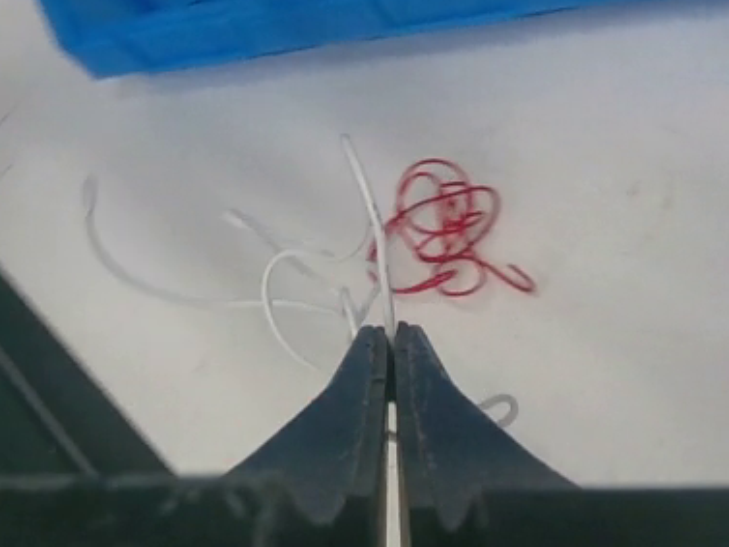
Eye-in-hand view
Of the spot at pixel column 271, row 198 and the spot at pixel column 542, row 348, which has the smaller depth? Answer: The spot at pixel column 542, row 348
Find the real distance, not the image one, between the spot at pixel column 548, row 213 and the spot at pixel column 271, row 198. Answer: About 150 millimeters
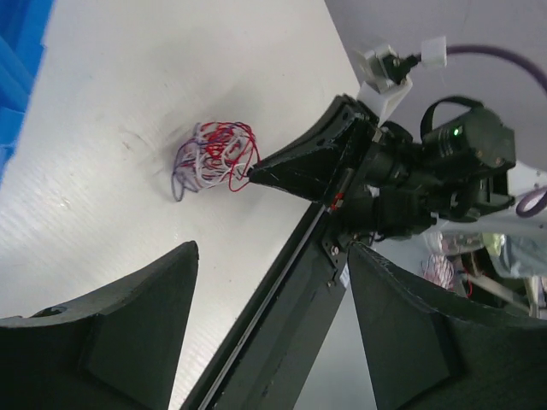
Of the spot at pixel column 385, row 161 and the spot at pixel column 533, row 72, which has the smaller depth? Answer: The spot at pixel column 385, row 161
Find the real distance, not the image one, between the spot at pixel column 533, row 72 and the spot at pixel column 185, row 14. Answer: About 599 millimeters
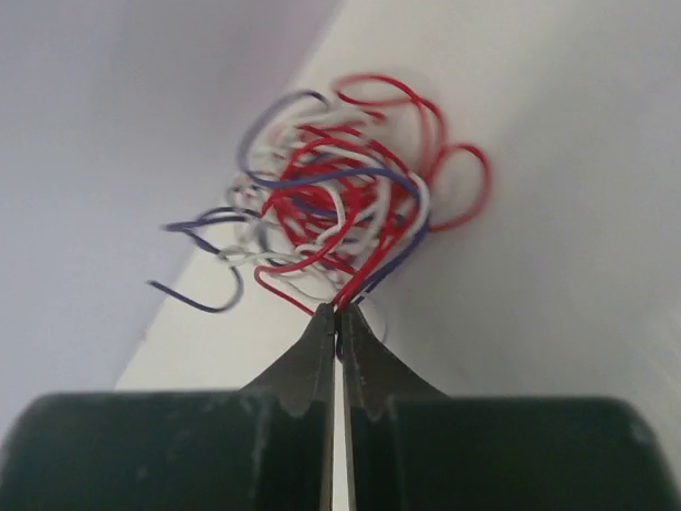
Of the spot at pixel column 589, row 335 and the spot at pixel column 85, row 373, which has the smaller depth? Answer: The spot at pixel column 589, row 335
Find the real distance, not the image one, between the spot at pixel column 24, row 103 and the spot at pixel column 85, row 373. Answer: About 243 millimeters
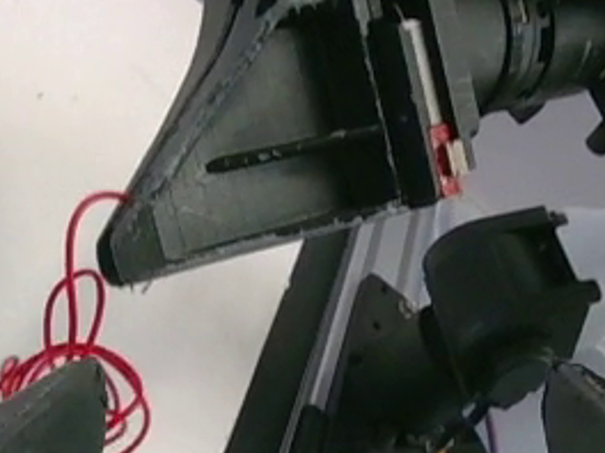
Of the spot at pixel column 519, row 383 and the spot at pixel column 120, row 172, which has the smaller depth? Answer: The spot at pixel column 519, row 383
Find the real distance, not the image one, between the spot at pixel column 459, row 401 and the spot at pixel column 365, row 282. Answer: About 139 millimeters
